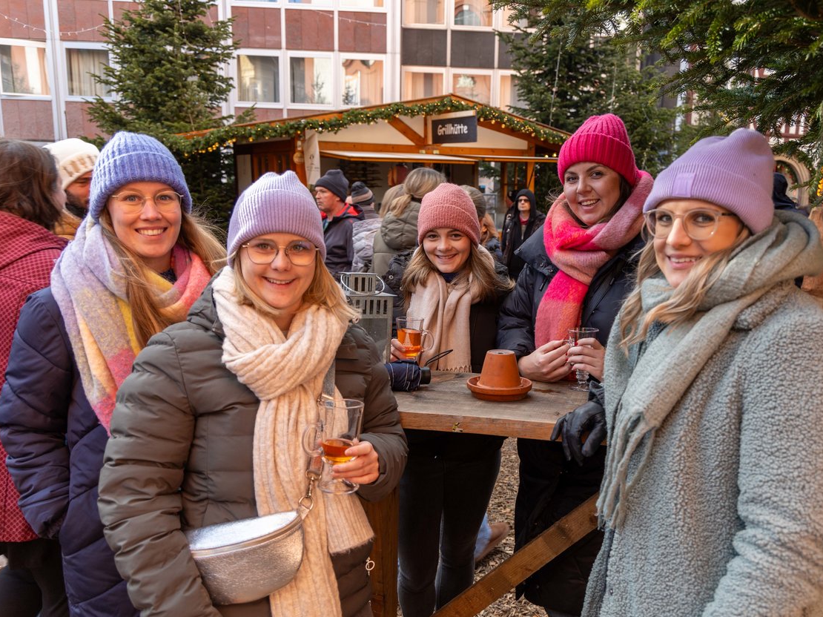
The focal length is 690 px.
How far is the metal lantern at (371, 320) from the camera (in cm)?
264.6
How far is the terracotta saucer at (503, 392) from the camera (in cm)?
243.2
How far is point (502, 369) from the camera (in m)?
2.455
